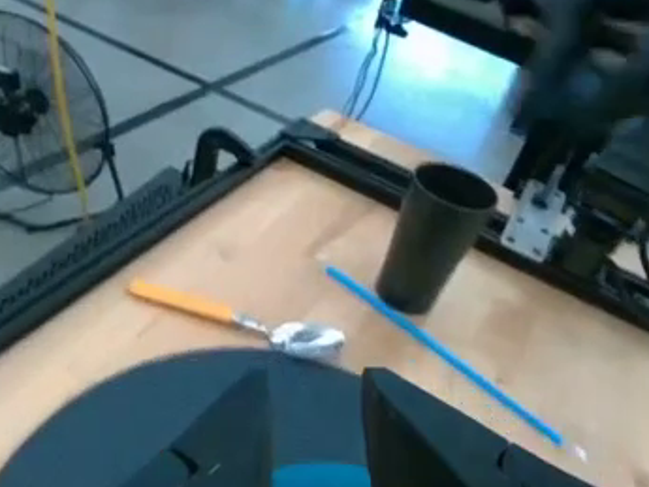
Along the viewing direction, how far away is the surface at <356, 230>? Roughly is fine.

I'd estimate 0.69 m.

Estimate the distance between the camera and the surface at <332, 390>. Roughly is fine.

I'd say 0.49 m.

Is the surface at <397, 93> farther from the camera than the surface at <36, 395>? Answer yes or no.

yes

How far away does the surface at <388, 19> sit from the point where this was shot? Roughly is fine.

1.16 m.

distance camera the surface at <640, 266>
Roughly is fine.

It's roughly 0.77 m from the lens.

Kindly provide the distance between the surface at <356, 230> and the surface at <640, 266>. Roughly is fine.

I'd say 0.35 m.

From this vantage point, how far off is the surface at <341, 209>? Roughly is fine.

Its depth is about 0.72 m.

